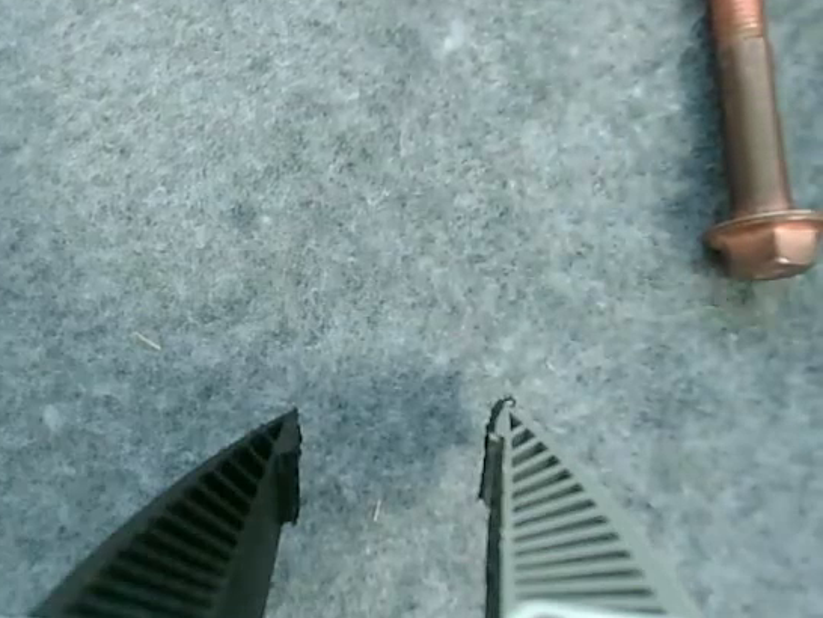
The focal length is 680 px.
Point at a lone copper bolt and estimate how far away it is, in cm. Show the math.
Position in the image: (751, 118)
Opposite edges: (762, 4), (764, 279)
Span in the image = sqrt((764 - 762)**2 + (279 - 4)**2) = 275 px
True span ~ 5.5 cm
Depth = focal length * true span / span in the image = 680 * 5.5 / 275 = 13.6 cm
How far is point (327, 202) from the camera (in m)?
0.139
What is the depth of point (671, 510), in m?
0.130
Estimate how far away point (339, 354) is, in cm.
13.6
